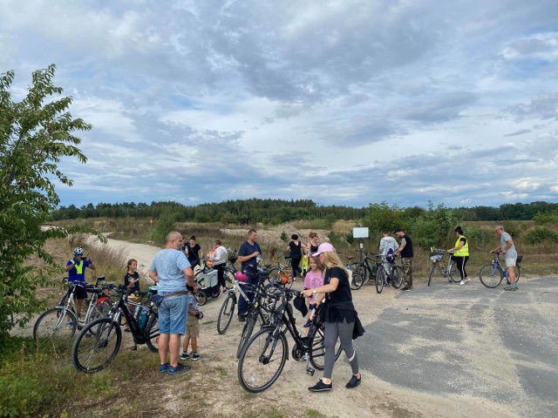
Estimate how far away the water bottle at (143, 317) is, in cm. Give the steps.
Opposite edges: (145, 308), (141, 328)
Real size ≈ 30.9 cm
Apparent size = sqrt((145 - 141)^2 + (328 - 308)^2) = 20 px
Focal length ≈ 410 px
Distance = focal length * real size / apparent size = 410 * 30.9 / 20 = 633.5 cm
